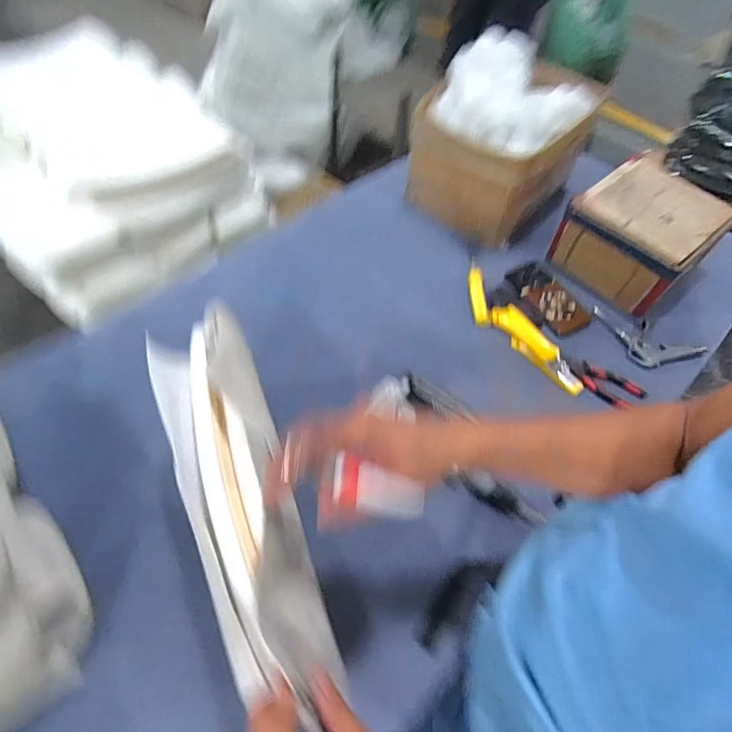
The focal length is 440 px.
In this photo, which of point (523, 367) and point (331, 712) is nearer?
point (331, 712)

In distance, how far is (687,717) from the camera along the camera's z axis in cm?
19.5

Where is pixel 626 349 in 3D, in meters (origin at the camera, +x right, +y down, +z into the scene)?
(0.446, -0.029, 0.747)

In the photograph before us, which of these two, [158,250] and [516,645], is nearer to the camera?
[516,645]

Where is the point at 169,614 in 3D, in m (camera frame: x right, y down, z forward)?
(-0.237, 0.301, 0.532)

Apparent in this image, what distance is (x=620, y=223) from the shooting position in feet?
2.432

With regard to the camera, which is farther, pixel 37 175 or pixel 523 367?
pixel 37 175

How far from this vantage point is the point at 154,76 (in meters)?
1.289

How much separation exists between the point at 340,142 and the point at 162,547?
73.43 inches

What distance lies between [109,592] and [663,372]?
0.859 metres

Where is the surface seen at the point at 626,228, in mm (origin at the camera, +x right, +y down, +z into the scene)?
(437, -230, 736)

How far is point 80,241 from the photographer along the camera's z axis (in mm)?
1165

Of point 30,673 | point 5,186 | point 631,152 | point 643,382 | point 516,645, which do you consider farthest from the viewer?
point 631,152

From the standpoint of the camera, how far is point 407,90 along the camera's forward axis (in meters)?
1.761

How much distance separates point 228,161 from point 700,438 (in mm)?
1221

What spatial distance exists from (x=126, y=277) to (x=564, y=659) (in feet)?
4.562

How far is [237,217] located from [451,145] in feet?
2.698

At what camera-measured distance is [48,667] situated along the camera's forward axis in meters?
0.455

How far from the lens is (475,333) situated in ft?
2.512

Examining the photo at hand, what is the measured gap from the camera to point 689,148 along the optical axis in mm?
1631

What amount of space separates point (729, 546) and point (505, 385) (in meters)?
0.521

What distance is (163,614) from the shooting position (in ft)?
1.740

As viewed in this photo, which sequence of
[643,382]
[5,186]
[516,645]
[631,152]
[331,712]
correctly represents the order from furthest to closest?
[631,152] → [5,186] → [643,382] → [516,645] → [331,712]
